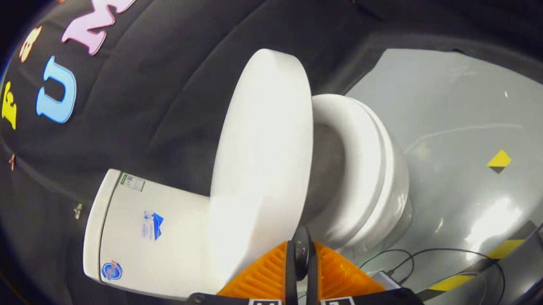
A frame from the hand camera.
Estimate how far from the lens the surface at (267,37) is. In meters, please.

0.720m

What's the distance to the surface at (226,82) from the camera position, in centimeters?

80.7cm

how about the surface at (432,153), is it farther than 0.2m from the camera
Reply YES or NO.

YES

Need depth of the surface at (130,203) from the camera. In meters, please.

0.435m

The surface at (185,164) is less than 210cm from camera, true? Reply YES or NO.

YES

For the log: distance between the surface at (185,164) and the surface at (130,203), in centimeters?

56.8cm

